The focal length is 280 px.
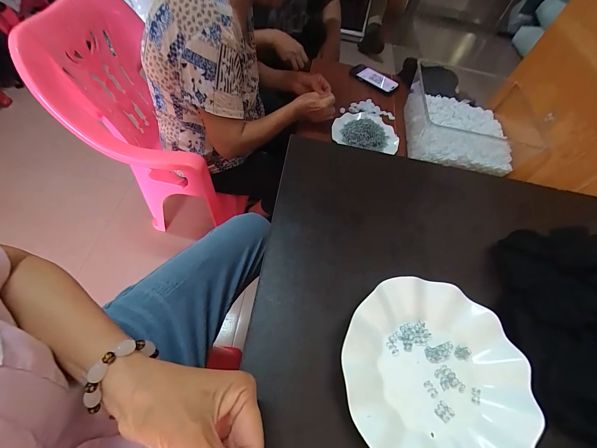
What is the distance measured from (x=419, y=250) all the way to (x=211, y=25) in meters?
0.53

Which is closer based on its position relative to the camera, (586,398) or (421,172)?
(586,398)

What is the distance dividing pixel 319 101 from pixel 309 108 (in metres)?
0.03

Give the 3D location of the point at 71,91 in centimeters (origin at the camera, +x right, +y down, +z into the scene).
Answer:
(-54.9, -32.1, 67.3)

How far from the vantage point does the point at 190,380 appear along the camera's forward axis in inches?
7.84

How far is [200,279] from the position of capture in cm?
47.4

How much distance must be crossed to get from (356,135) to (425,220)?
0.40 metres

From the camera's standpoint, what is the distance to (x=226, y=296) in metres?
0.50

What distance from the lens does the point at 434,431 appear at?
0.840 ft

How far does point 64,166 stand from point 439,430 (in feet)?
6.11

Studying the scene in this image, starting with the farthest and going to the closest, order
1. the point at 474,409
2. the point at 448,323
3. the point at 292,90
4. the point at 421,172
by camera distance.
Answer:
the point at 292,90, the point at 421,172, the point at 448,323, the point at 474,409

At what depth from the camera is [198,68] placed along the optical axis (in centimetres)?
54.0

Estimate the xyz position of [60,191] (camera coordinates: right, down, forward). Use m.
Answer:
(-1.251, -0.170, 1.463)

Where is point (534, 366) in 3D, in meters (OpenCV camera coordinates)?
(0.242, 0.146, 0.285)

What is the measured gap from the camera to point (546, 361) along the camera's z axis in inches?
11.27

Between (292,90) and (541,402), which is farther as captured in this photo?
(292,90)

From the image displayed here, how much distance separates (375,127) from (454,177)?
12.77 inches

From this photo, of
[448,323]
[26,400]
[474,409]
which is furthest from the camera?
[448,323]

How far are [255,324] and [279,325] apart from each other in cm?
2.5

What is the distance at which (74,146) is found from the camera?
142.1 cm

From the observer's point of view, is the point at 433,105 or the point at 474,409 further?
the point at 433,105

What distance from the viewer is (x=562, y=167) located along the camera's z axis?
614 mm

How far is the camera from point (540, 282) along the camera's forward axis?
12.96 inches
